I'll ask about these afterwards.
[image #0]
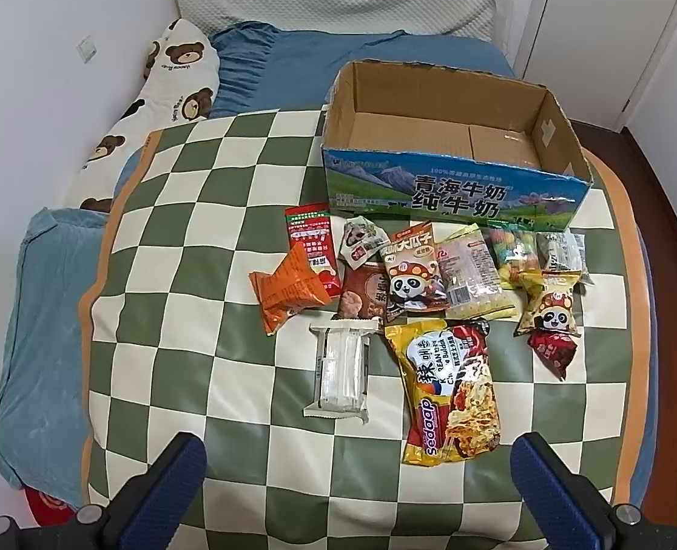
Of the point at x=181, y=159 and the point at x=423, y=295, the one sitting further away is the point at x=181, y=159.
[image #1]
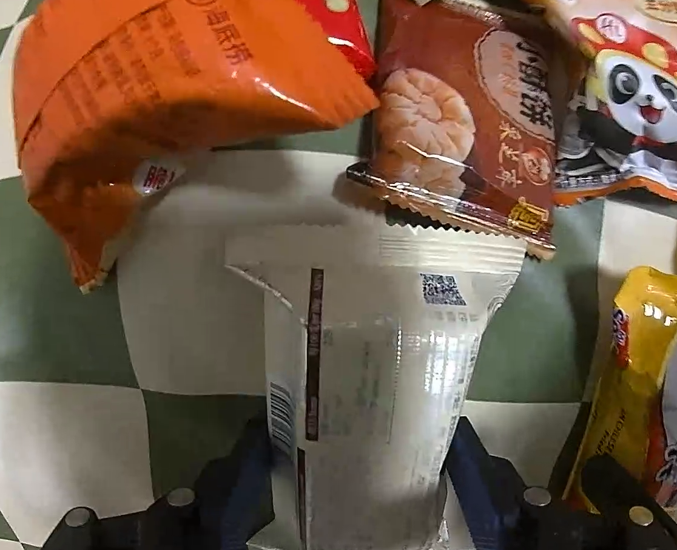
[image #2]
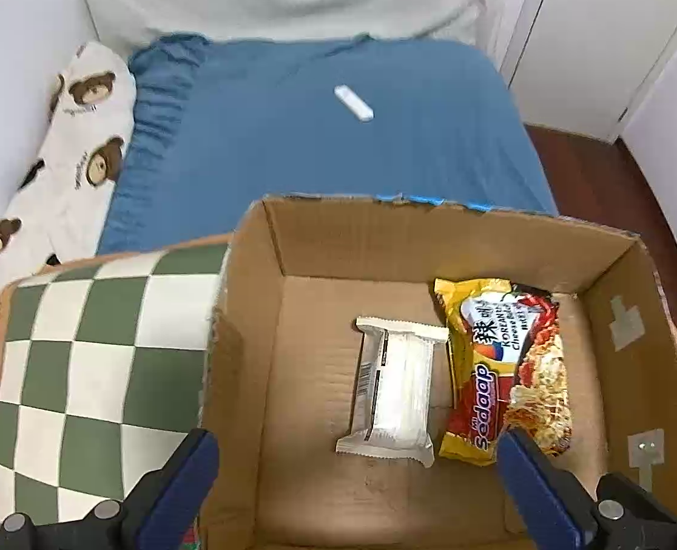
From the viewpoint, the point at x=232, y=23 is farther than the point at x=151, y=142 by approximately 19.6 cm.
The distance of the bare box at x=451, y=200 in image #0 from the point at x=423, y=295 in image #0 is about 13.5 cm.
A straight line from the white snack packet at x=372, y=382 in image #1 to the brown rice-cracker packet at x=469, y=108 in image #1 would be 8.0 cm long.
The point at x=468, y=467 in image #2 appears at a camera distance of 26.0 cm.
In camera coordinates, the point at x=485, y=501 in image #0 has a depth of 34.6 cm.
